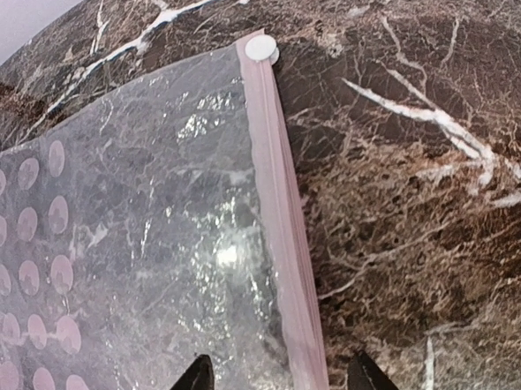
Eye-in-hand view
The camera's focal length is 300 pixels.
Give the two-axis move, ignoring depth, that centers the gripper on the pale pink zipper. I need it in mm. 1 mm right, 29 mm up
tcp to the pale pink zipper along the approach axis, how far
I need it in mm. roughly 57 mm
